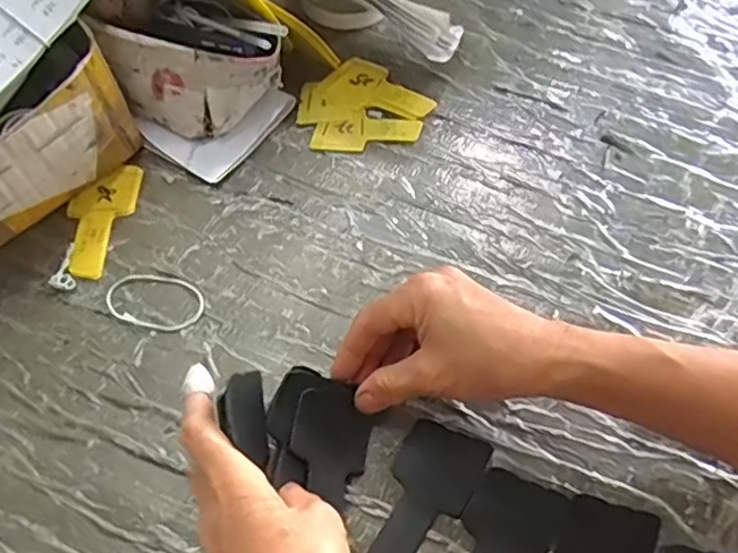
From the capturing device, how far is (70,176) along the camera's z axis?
446 mm

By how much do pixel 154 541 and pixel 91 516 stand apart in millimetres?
40

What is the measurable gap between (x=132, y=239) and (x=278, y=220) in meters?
0.10

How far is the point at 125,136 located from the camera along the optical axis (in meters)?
0.47

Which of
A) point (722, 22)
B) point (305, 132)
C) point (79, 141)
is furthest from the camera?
point (722, 22)

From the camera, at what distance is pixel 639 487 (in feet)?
1.20

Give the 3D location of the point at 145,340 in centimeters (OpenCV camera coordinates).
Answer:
(-14.1, 4.1, 41.8)

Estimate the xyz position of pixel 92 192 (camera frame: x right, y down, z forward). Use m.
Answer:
(-0.197, -0.060, 0.471)

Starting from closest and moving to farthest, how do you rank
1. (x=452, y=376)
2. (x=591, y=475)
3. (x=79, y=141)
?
(x=452, y=376) < (x=591, y=475) < (x=79, y=141)

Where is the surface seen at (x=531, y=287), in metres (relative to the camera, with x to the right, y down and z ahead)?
(0.107, 0.007, 0.435)

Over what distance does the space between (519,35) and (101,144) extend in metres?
0.34

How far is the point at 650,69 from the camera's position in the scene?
0.53 m

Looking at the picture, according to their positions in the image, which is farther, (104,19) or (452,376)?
(104,19)

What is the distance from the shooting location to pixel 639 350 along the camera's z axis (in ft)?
1.05

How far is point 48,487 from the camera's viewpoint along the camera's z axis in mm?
373

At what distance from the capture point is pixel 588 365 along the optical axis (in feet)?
1.04

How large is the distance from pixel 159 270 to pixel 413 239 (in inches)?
6.80

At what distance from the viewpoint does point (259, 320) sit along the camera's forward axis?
1.397 feet

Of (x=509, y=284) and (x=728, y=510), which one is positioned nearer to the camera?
(x=728, y=510)

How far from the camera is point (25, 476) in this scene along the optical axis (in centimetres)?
37.6

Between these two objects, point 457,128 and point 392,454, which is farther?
point 457,128

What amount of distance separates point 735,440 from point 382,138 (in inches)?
11.91

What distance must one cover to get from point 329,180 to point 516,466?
0.768 ft
